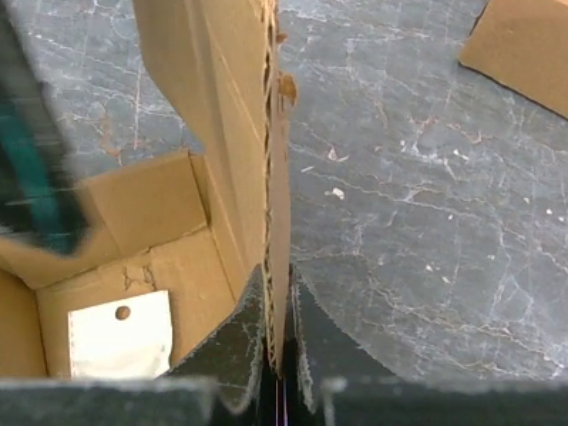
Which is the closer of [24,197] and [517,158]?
[24,197]

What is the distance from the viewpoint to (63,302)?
0.29 metres

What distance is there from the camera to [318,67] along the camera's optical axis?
13.93 inches

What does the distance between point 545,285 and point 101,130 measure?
10.50 inches

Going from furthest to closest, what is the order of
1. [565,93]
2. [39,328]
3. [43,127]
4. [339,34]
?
[339,34] → [565,93] → [39,328] → [43,127]

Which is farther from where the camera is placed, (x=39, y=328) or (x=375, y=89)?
(x=375, y=89)

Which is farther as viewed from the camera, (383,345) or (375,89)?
(375,89)

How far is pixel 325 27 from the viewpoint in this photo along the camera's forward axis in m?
0.37

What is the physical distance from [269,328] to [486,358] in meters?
0.21

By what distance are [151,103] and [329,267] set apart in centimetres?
15.1

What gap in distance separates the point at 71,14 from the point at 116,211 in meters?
0.18

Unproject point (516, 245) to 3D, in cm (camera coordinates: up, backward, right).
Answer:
(-1.8, -29.9, 12.5)

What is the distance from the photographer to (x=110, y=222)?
273 millimetres

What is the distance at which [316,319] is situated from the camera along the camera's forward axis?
4.10 inches

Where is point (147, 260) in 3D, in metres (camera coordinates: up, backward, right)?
(-0.025, -0.299, -0.073)

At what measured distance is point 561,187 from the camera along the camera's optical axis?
0.31m

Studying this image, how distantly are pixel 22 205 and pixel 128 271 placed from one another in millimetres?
166

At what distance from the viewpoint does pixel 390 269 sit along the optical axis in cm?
29.4

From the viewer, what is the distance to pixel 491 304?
0.936 feet

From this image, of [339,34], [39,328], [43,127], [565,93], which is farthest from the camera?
[339,34]

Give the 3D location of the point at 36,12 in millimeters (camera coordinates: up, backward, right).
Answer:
(138, -380, -170)

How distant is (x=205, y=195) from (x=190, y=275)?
0.04 meters

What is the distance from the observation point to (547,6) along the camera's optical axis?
0.29m
